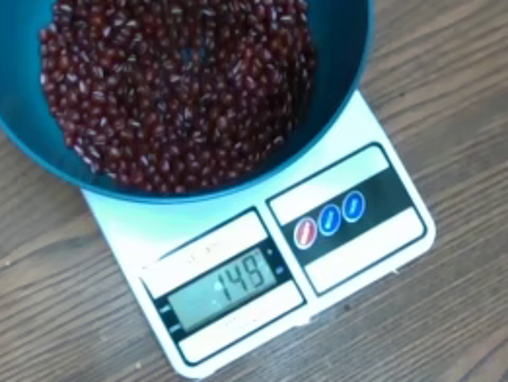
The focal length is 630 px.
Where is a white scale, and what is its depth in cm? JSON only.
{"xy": [246, 260], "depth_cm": 32.1}
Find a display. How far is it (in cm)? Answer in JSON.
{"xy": [218, 291], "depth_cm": 31.8}
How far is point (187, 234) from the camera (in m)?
0.322
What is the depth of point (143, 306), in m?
0.317
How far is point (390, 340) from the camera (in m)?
0.329
